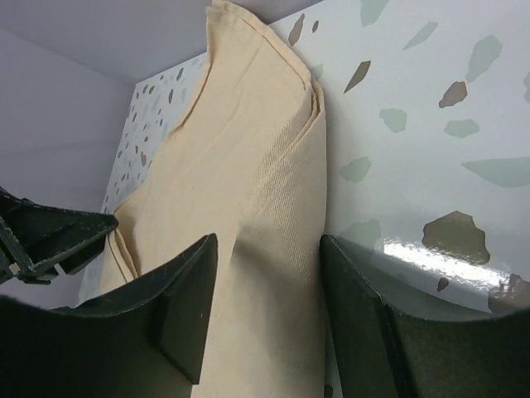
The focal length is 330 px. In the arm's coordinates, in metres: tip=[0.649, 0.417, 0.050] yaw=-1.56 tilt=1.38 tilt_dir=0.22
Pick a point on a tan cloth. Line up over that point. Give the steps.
Tan cloth: pixel (238, 172)
Going straight down, the gripper lands at: (268, 243)
Offset right in the picture ≈ -0.045 m
Offset up in the picture ≈ 0.060 m
Picture right, in the arm's axes = (cos(yaw), sin(yaw)) = (cos(-1.56), sin(-1.56)) = (0.011, -1.000)
Picture up, in the arm's axes = (-sin(yaw), cos(yaw)) = (1.000, 0.011)
Move = offset right · picture right + offset up · picture up = -0.045 · (0.011, -1.000) + 0.060 · (1.000, 0.011) = (0.060, 0.046) m
Goal = tip + move = (0.649, 0.417) + (0.060, 0.046) = (0.709, 0.463) m
Length of the move = √(0.060² + 0.046²) = 0.076 m
Lined up already (within 0.02 m)? 0.076 ≥ 0.02, so no
